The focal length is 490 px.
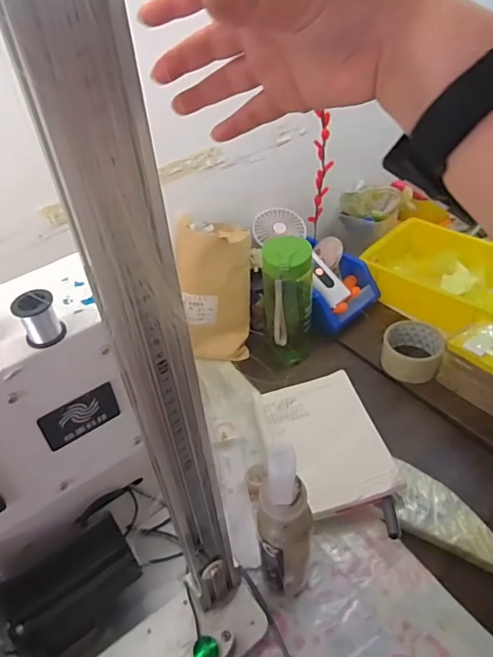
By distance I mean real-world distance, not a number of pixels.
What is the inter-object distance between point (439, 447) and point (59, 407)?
1.723 ft

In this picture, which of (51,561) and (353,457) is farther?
(353,457)

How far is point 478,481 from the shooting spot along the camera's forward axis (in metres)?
0.643

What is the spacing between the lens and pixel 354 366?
75.2cm

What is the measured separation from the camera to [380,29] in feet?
0.768

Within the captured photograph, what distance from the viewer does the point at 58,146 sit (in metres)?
0.176

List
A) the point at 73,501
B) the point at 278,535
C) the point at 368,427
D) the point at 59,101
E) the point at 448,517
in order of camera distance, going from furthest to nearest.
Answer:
1. the point at 368,427
2. the point at 448,517
3. the point at 73,501
4. the point at 278,535
5. the point at 59,101

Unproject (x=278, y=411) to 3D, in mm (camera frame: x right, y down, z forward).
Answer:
(43, 114, 676)

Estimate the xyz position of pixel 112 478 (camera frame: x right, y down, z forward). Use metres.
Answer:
(-0.141, 0.157, 0.510)

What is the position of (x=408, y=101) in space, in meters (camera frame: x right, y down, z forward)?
(0.083, -0.117, 0.252)

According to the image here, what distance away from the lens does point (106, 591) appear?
1.717ft

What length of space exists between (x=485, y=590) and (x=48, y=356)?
1.611 ft

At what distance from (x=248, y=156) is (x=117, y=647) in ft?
2.198

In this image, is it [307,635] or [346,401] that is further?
[346,401]

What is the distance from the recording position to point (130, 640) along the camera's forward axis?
0.483 m

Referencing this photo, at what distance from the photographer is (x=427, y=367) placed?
68.9 cm

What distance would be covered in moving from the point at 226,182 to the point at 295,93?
50.6 cm

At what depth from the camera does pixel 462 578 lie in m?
0.529

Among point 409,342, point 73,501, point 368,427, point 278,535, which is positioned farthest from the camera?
point 409,342

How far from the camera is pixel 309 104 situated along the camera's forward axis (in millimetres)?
296

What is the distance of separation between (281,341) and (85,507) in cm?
34.6

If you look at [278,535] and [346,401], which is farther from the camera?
[346,401]

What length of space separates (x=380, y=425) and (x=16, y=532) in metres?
0.491
